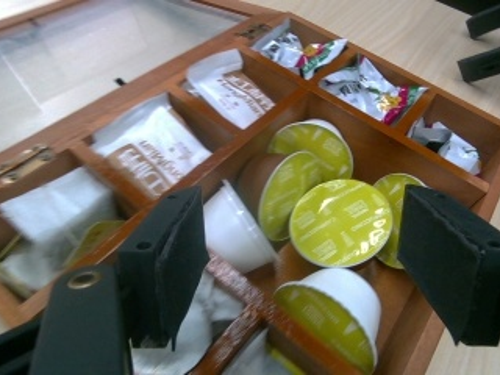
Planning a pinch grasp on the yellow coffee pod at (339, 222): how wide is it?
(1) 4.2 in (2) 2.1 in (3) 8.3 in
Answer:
2
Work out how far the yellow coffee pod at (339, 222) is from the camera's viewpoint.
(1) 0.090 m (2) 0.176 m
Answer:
2
